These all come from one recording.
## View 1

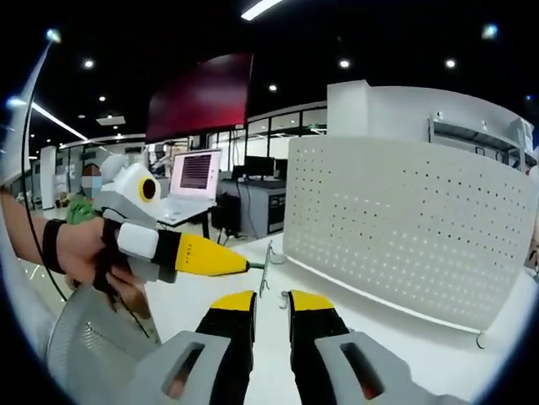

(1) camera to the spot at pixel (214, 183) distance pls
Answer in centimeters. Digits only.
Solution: 72.9
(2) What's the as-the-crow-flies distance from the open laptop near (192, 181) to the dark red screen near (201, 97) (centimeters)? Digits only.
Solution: 39.0
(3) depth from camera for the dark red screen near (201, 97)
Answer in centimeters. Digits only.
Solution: 57.8
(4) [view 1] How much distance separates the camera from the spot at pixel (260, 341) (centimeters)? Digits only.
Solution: 25.2
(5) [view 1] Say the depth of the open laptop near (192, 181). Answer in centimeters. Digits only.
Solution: 77.7
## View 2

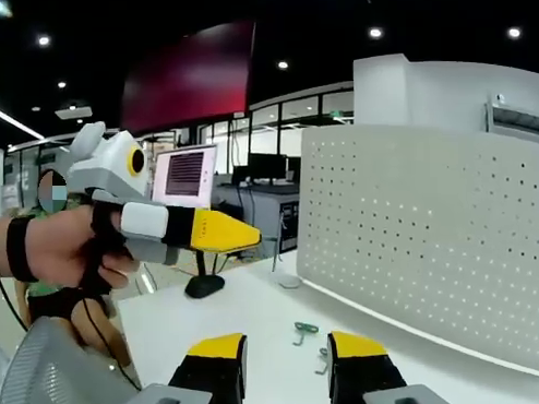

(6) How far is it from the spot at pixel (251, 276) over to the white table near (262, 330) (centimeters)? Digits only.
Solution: 21.5
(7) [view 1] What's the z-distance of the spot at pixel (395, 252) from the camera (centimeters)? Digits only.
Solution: 30.9
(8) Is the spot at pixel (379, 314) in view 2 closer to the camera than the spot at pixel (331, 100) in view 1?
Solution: yes
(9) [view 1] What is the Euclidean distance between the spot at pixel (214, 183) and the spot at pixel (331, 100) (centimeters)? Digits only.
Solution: 267.7
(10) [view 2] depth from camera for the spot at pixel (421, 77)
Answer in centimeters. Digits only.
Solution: 207.8
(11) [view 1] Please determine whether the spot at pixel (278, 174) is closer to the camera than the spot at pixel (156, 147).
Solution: yes
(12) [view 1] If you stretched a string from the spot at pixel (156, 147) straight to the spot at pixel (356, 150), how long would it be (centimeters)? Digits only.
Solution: 628.6
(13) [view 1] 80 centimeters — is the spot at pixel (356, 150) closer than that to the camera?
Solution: yes
